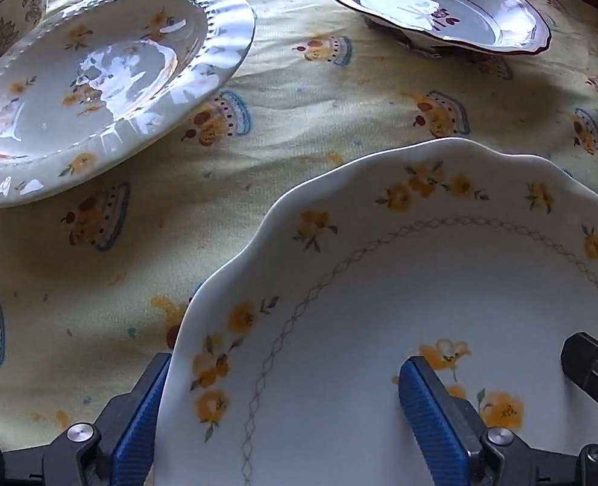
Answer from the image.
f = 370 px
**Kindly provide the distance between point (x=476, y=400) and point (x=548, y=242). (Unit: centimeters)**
7.2 centimeters

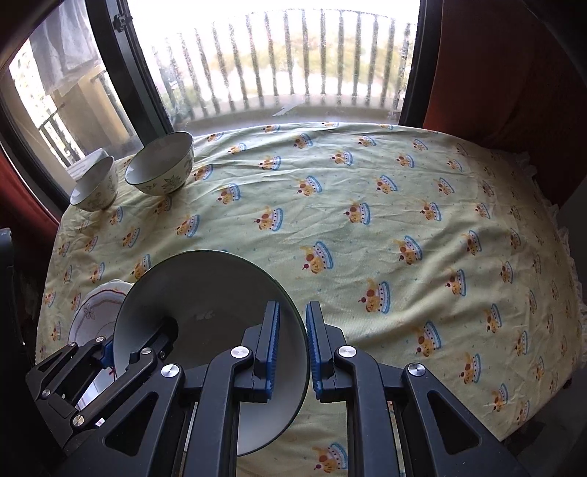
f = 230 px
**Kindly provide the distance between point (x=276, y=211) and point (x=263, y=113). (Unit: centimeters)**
44.0 centimeters

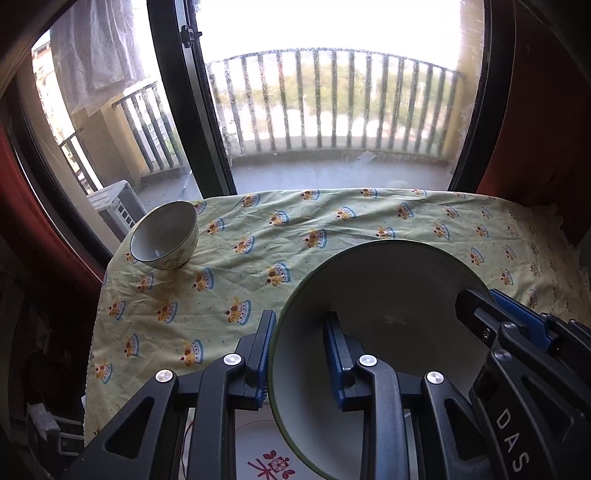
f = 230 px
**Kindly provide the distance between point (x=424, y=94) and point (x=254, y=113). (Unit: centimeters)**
45.3 centimeters

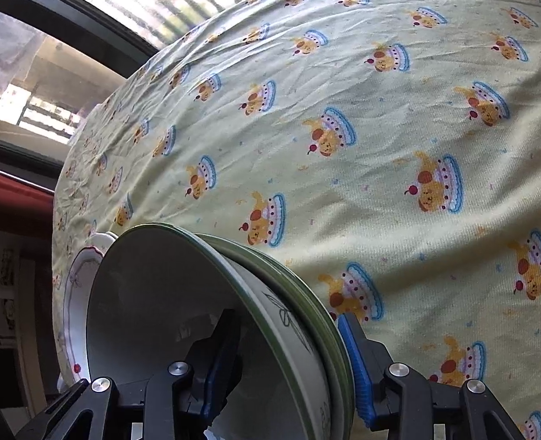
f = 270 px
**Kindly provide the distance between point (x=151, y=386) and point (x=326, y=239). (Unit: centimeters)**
12.8 centimeters

